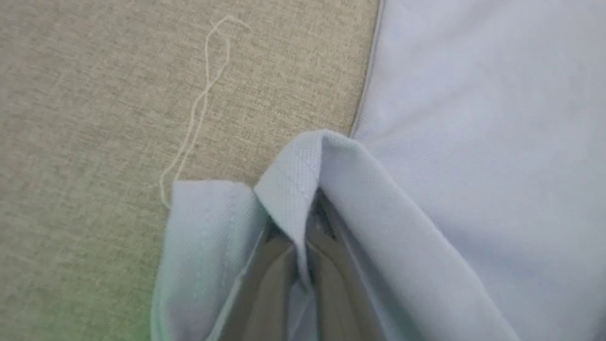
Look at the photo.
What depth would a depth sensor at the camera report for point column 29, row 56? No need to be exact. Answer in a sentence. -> The camera is 0.10 metres from point column 29, row 56.
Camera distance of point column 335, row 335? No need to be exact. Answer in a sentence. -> Point column 335, row 335 sits about 0.06 metres away.
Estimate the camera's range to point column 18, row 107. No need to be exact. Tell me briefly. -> 0.09 metres.
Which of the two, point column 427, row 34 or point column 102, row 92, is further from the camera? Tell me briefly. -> point column 427, row 34
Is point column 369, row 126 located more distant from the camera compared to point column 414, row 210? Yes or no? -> yes
